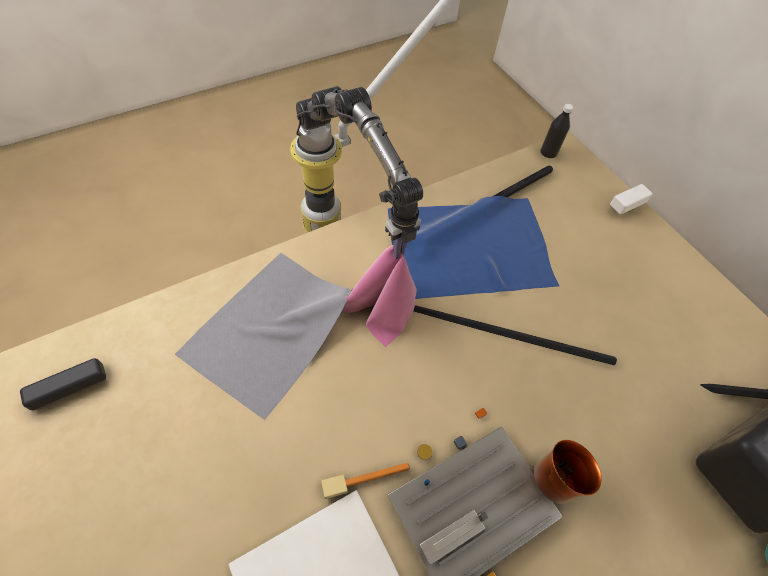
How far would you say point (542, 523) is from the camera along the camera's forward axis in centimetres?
121.9

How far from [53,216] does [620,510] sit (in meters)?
2.820

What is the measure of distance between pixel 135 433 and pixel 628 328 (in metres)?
1.477

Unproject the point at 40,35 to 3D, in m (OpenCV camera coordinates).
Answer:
(-1.724, -1.267, 2.490)

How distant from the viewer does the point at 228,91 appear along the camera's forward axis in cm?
317.3

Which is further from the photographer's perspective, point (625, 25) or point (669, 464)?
point (625, 25)

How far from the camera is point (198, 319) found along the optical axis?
150.3 cm

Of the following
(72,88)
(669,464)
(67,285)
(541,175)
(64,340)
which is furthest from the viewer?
(72,88)

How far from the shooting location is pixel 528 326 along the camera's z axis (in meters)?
1.553

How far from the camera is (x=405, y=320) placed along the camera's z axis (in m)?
1.491

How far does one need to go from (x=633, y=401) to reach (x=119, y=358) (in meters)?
1.488

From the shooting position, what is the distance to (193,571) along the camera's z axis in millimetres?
1157

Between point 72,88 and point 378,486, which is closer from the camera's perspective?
point 378,486

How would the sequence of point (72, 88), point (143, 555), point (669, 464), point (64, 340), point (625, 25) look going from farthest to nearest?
point (72, 88), point (625, 25), point (64, 340), point (669, 464), point (143, 555)

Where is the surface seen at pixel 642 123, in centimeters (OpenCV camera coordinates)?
(138.4, -88.1, 265.7)

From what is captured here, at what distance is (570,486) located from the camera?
1295 millimetres

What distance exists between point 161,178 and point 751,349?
2.784 metres

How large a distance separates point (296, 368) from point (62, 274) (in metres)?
1.637

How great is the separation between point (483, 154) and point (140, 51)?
204.6 cm

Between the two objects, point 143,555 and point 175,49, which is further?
point 175,49

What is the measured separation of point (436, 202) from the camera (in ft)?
5.928

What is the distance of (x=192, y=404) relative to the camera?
136.5 cm

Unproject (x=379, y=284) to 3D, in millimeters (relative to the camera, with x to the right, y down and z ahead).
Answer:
(-13, -10, 1433)
